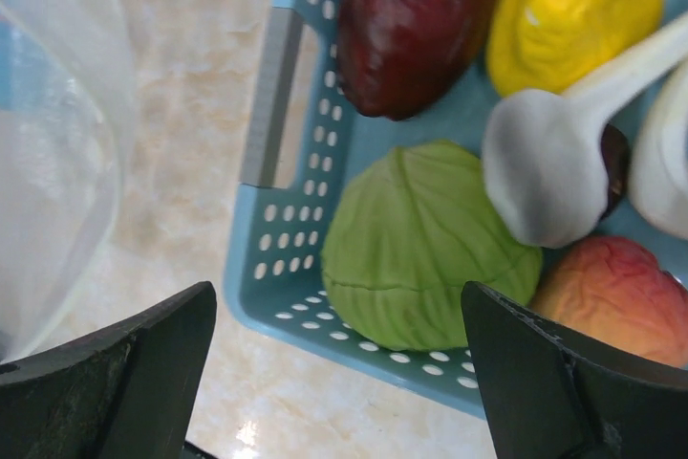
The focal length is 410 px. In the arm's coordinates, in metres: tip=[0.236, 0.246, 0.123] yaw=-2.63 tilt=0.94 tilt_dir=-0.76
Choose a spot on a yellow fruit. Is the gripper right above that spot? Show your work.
Yellow fruit: pixel (555, 37)
Spot straight below the gripper: (355, 284)
Error right in the image ≈ 0.073 m
Error up in the image ≈ 0.092 m
Image right, in the arm's axes = (cos(yaw), sin(yaw)) = (cos(-2.63), sin(-2.63)) = (-0.872, -0.490)
Image up, in the arm's axes = (-sin(yaw), cos(yaw)) = (0.490, -0.872)
Move = error right × image right + error up × image up = 0.073 × (-0.872, -0.490) + 0.092 × (0.490, -0.872) = (-0.019, -0.116) m
Target = tip + move = (0.236, 0.246) + (-0.019, -0.116) = (0.217, 0.130) m
Length of the move = √((-0.019)² + (-0.116)²) = 0.118 m
Lined up (within 0.02 m)? 0.118 ≥ 0.02, so no
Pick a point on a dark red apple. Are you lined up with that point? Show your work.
Dark red apple: pixel (409, 40)
Spot straight below the gripper: (355, 284)
Error right in the image ≈ 0.017 m
Error up in the image ≈ 0.103 m
Image right, in the arm's axes = (cos(yaw), sin(yaw)) = (cos(-2.63), sin(-2.63)) = (-0.872, -0.490)
Image up, in the arm's axes = (-sin(yaw), cos(yaw)) = (0.490, -0.872)
Move = error right × image right + error up × image up = 0.017 × (-0.872, -0.490) + 0.103 × (0.490, -0.872) = (0.036, -0.098) m
Target = tip + move = (0.236, 0.246) + (0.036, -0.098) = (0.272, 0.148) m
Length of the move = √(0.036² + (-0.098)²) = 0.104 m
Lined up (within 0.02 m)? 0.104 ≥ 0.02, so no
